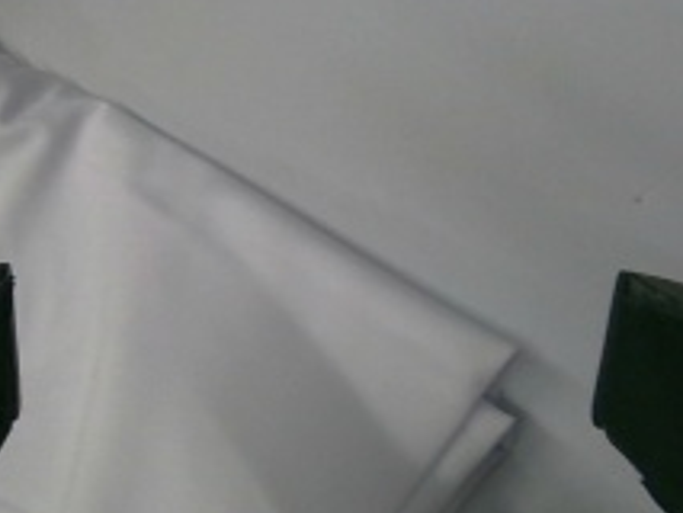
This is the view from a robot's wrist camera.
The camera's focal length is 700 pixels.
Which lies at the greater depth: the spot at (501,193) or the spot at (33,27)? the spot at (33,27)
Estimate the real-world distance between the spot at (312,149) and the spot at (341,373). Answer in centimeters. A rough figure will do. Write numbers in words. five centimetres
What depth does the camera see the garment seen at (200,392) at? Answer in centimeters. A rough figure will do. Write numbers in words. fourteen centimetres
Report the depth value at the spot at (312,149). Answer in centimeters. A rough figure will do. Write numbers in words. sixteen centimetres
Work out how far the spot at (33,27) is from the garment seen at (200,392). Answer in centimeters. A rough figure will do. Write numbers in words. fourteen centimetres
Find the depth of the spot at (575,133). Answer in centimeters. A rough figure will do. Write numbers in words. fifteen centimetres
